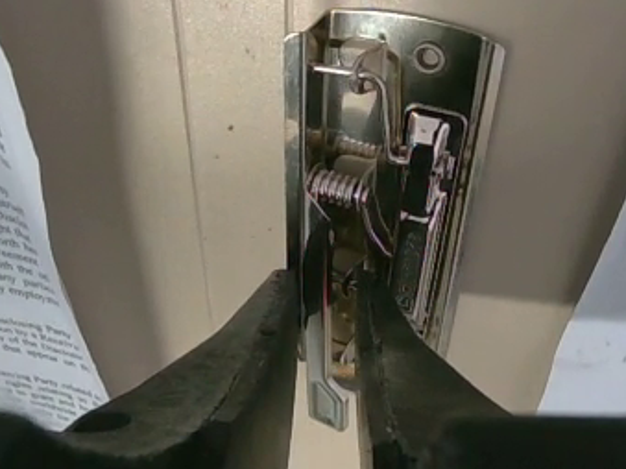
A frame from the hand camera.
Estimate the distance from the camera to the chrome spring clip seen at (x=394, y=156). 13 centimetres
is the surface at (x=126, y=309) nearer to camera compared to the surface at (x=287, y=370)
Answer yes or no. No
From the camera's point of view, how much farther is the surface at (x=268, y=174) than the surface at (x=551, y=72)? 3 centimetres
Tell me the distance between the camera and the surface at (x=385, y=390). 9 centimetres
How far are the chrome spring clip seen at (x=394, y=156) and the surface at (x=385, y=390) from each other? 5 centimetres
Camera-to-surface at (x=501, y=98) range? 12 centimetres
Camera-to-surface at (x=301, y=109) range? 13 centimetres
